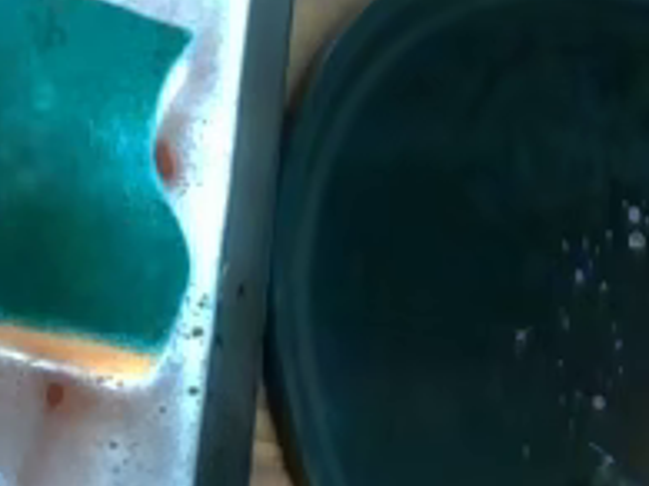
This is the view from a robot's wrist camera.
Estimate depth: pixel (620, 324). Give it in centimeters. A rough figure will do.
About 40 centimetres
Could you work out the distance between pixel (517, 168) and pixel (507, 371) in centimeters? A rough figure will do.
About 8 centimetres
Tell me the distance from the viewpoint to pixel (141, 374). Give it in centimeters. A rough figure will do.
About 30 centimetres
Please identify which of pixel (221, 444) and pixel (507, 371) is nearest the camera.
Pixel (221, 444)
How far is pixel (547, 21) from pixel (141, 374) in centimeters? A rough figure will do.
About 24 centimetres
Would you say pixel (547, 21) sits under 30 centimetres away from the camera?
Nope
